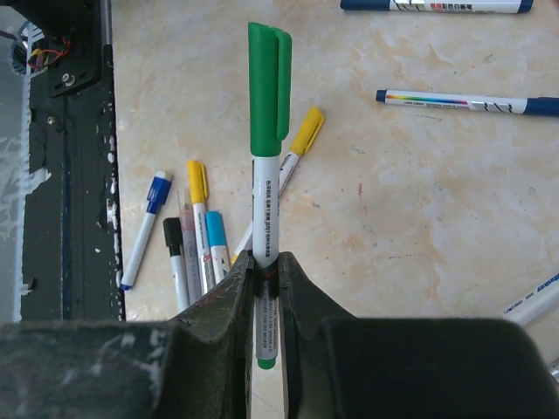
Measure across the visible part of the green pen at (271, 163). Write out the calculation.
Physical size ≈ 12.5 cm
Opposite edges: (269, 26), (275, 360)
Size in pixels = sqrt((275 - 269)^2 + (360 - 26)^2) = 334 px
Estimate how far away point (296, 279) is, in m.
0.109
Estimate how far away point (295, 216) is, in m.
0.271
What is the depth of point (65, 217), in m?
0.345
